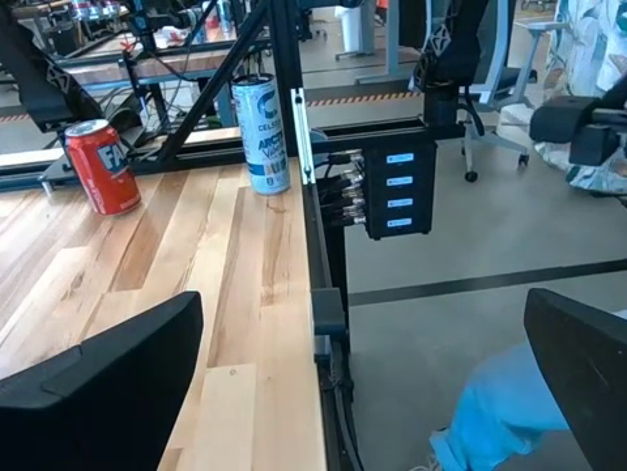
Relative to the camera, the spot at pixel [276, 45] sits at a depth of 63 cm.
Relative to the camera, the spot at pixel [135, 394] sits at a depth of 8 cm.
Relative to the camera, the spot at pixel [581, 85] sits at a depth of 211 cm.
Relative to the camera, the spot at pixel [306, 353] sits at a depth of 37 cm.
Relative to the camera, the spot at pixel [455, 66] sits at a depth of 66 cm.
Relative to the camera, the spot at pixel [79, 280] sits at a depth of 49 cm.
